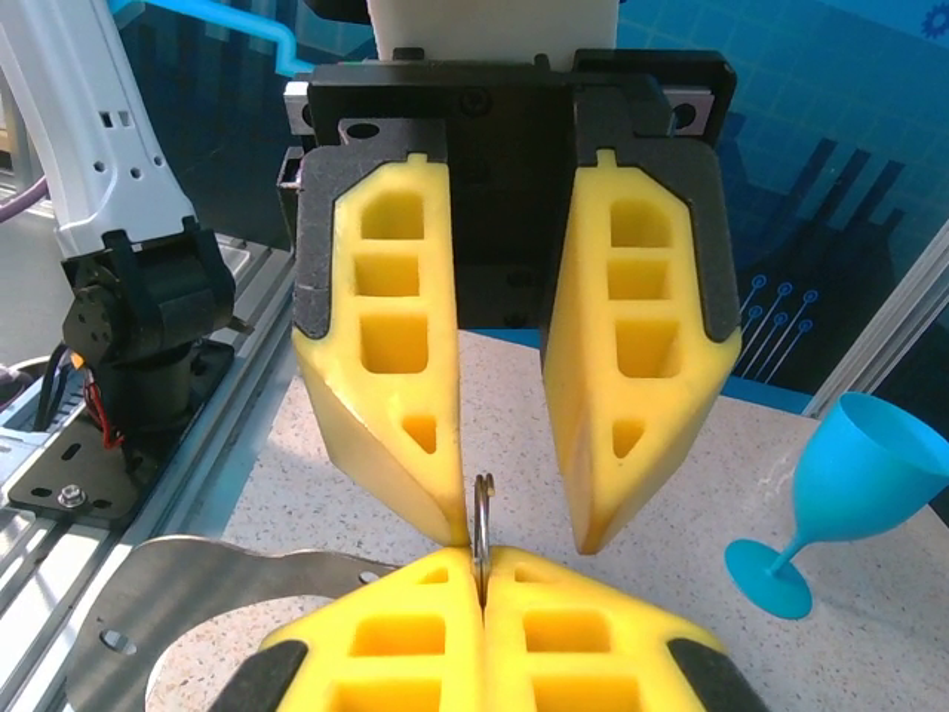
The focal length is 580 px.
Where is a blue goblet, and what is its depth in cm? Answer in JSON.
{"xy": [866, 475], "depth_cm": 37.3}
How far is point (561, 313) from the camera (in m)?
0.117
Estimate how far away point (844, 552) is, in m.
0.536
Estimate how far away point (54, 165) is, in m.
0.316
